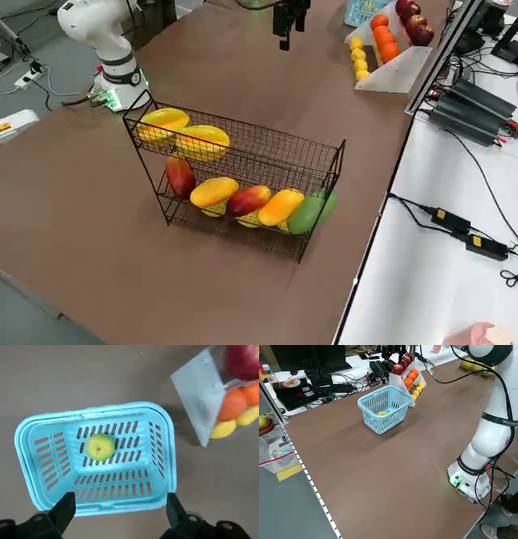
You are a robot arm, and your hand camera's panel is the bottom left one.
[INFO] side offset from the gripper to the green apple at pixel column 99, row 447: 8.0 centimeters to the left.
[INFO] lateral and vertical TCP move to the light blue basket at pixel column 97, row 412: 5.7 centimeters to the left; 9.3 centimeters up.
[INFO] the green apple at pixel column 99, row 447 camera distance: 43.4 centimeters.
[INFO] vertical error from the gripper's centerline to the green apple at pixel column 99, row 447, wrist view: 0.8 centimeters up.
